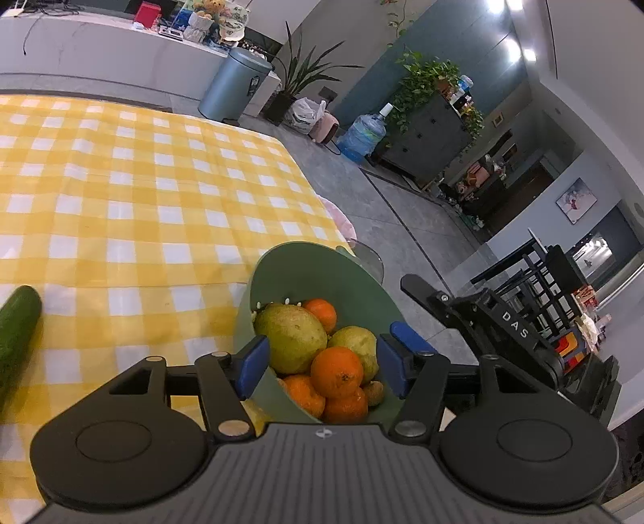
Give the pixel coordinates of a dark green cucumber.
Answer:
(16, 335)

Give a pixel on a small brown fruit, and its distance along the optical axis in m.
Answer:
[375, 393], 0.284 m

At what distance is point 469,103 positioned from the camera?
9.052 ft

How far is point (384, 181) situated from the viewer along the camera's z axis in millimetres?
2620

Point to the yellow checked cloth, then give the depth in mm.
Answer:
(141,194), 299 mm

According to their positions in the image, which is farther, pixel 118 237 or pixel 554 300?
pixel 554 300

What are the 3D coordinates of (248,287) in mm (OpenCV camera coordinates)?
(-55, 13, 216)

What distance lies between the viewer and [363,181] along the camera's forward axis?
7.399 ft

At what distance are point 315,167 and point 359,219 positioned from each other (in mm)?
448

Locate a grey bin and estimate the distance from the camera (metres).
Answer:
(234, 85), 1.274 metres

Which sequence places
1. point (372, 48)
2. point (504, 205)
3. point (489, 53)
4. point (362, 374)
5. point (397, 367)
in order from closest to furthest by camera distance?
point (397, 367) → point (362, 374) → point (372, 48) → point (489, 53) → point (504, 205)

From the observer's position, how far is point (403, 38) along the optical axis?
1.845m

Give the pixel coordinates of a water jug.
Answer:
(362, 135)

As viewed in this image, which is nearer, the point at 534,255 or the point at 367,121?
the point at 367,121

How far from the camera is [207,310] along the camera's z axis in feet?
0.888

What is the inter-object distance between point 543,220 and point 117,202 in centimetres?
457.0

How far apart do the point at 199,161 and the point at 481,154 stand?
4.727 metres

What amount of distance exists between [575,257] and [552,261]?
181.6 centimetres

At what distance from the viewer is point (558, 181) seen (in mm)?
3168

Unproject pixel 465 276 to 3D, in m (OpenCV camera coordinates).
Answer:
(1.326, 0.064, 2.574)

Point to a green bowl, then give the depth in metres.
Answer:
[306, 278], 0.322 metres

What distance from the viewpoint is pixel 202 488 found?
40 mm

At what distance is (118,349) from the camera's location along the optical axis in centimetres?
19.2
